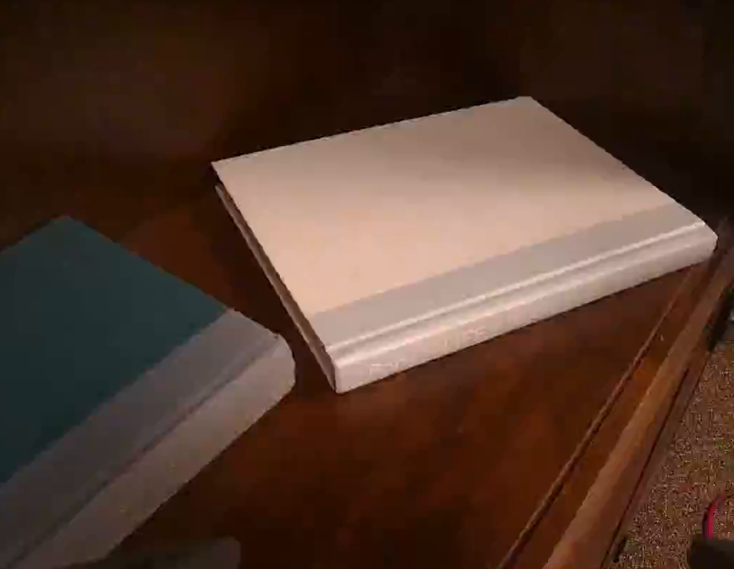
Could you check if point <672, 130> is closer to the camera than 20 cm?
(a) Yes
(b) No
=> b
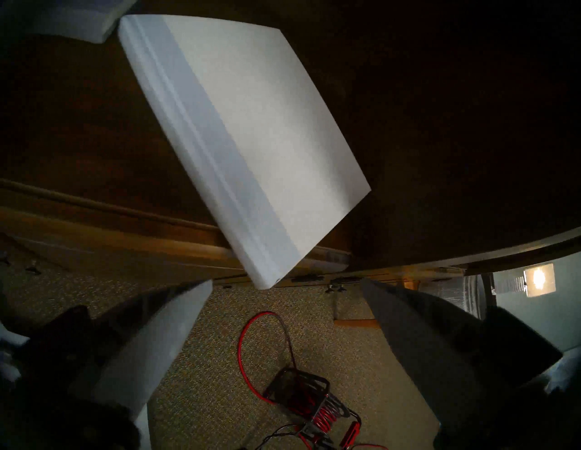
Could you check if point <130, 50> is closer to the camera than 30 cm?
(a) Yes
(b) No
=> a
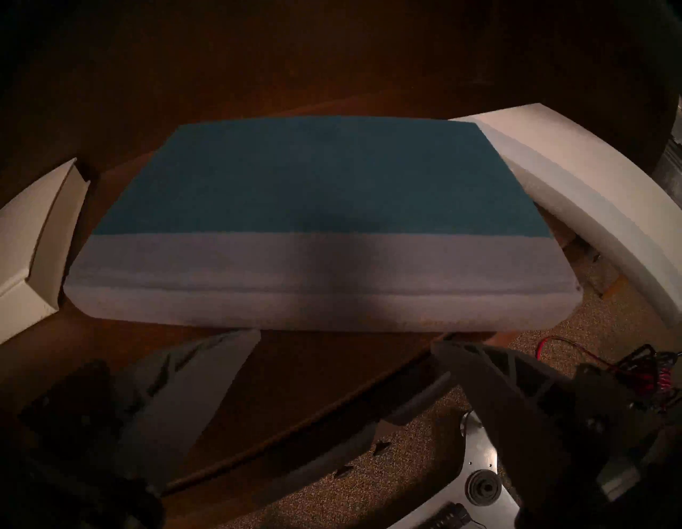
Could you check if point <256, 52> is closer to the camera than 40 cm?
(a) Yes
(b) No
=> a
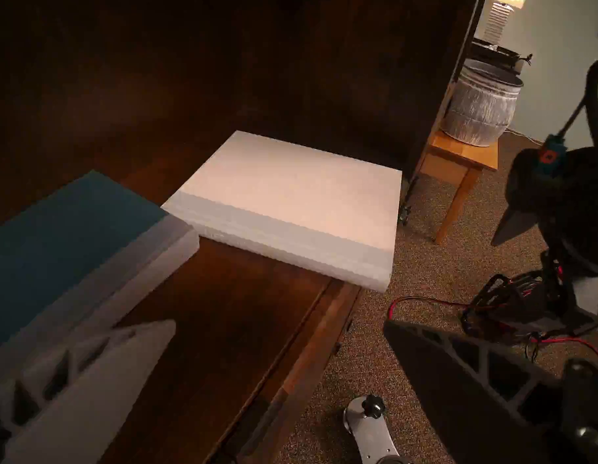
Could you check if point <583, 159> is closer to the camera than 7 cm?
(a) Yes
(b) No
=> b
